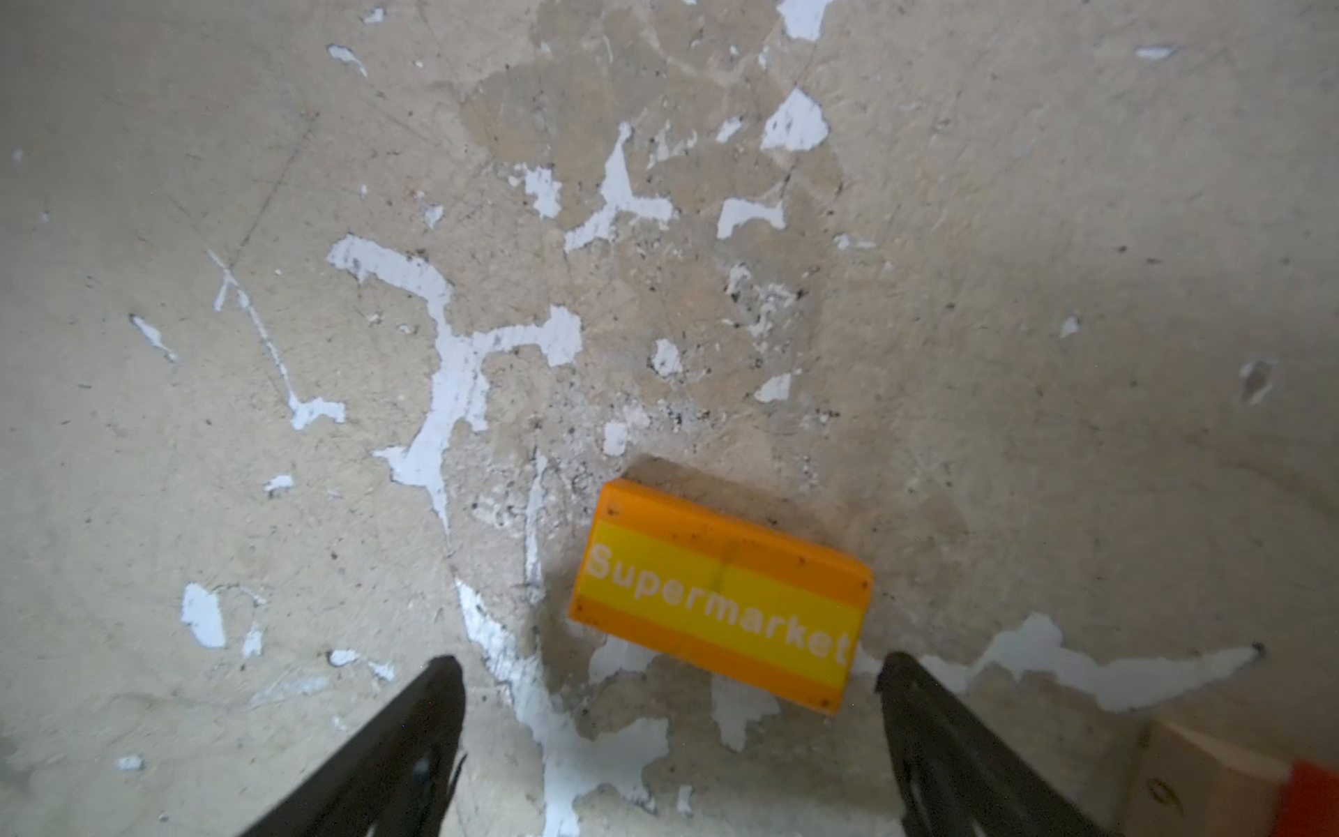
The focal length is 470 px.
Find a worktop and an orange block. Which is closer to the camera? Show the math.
Worktop: at (217, 217), depth ≈ 12.8 cm
Orange block: at (724, 593), depth ≈ 9.7 cm
Depths: 9.7 < 12.8
Closer to the camera: orange block
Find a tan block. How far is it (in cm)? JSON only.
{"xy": [1204, 775], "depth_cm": 8.9}
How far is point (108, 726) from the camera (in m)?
0.13
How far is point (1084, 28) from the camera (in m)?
0.11
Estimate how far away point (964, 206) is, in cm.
10.7
